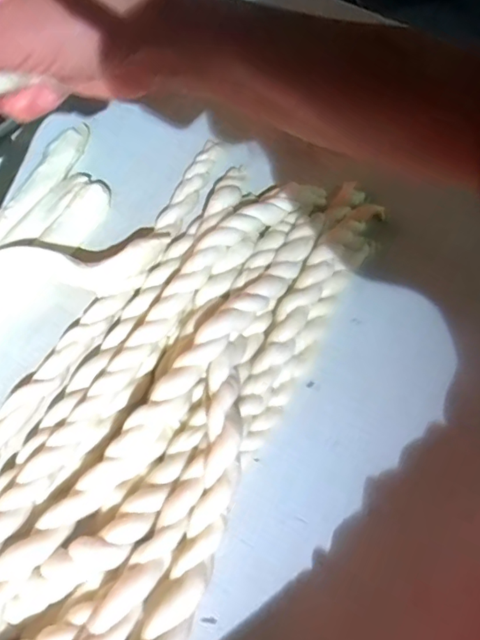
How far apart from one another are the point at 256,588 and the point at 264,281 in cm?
19.1

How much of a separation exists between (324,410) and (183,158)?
0.267 metres

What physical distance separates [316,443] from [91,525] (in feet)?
0.479

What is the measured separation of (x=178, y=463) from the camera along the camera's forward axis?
32.2 cm

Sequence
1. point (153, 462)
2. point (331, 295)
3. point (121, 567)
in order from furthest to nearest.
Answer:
point (331, 295) → point (153, 462) → point (121, 567)

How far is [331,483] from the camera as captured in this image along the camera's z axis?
346 mm

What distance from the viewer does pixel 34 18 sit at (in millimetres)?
200

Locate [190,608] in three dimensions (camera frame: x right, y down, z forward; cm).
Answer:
(-2.4, 15.2, 29.1)

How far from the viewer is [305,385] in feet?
1.211

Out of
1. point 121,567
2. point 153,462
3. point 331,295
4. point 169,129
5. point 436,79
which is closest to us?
point 436,79

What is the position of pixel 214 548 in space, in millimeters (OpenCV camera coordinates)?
(-13, 126, 301)

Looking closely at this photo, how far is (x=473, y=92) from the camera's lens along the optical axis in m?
0.260

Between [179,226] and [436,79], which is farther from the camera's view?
[179,226]

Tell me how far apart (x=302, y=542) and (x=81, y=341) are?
20.0 cm

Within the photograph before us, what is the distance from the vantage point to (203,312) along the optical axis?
366mm

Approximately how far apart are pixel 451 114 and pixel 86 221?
0.290 m

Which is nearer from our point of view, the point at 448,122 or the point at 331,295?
the point at 448,122

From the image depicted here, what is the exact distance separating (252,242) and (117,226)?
128 mm

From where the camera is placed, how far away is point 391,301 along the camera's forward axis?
399 mm

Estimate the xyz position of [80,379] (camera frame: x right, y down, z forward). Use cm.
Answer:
(-10.6, 3.9, 36.3)

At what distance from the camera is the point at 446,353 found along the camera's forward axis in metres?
0.387

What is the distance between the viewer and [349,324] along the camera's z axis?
39.1cm

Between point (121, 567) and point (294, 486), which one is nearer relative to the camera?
point (121, 567)
